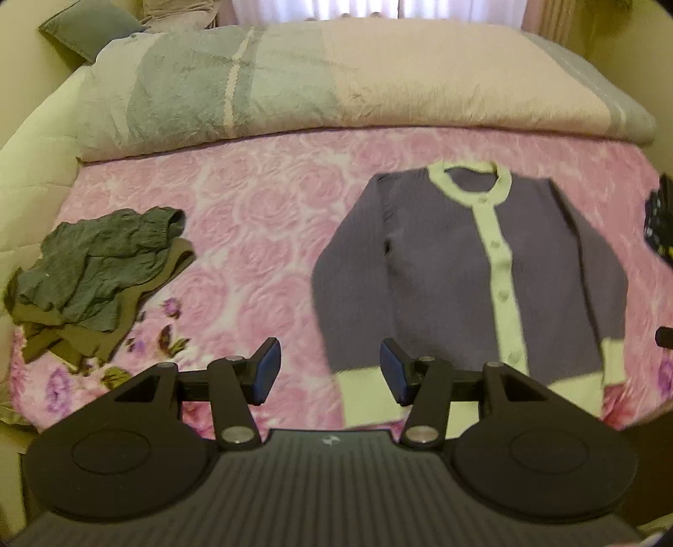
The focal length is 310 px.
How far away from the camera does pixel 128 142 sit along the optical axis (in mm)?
680

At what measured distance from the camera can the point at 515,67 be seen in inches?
27.86

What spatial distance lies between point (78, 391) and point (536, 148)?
3.814ft

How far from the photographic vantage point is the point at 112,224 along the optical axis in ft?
1.68

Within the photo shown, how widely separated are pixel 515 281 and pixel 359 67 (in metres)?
0.64

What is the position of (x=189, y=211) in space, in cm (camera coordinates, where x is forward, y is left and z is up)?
(60.9, 30.2, 11.6)

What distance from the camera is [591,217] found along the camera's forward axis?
52.9 cm

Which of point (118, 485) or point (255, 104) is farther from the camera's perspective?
point (255, 104)

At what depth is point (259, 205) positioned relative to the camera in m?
0.60

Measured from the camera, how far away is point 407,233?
0.52 m

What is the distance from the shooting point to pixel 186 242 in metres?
0.54

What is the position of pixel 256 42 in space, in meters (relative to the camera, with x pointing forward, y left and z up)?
(0.837, 0.254, 0.752)

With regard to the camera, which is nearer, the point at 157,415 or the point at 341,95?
the point at 157,415

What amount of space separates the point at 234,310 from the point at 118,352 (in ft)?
0.78

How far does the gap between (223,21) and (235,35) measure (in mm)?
761

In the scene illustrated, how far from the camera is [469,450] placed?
0.05m

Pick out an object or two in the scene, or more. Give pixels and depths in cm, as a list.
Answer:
- pink floral bedspread (261, 219): 57.8 cm
- rolled duvet (336, 80): 67.5 cm
- purple cardigan (446, 269): 47.7 cm

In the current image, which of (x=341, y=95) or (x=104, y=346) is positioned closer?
(x=104, y=346)
